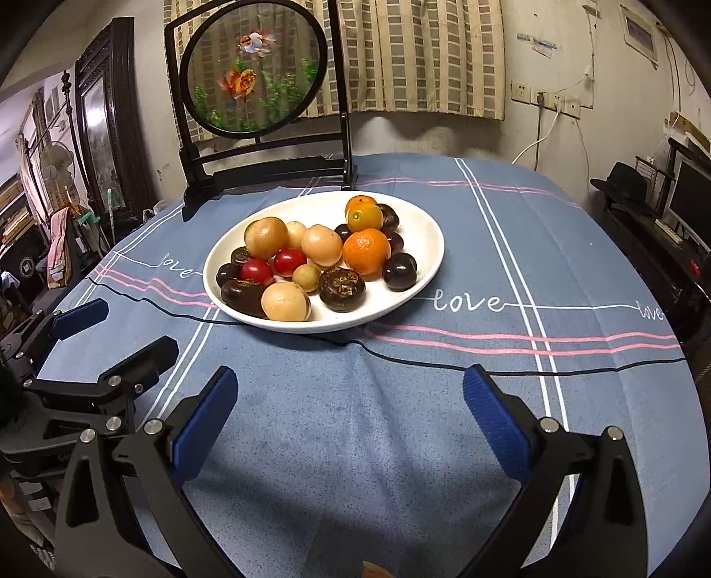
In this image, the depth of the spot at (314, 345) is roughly 21.5 cm.
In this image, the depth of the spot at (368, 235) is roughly 24.5 cm.
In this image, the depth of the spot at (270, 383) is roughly 19.1 cm.
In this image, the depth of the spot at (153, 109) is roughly 95.3 cm.
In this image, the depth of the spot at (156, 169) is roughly 121.1 cm.
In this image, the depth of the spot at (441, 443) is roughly 14.2 cm.
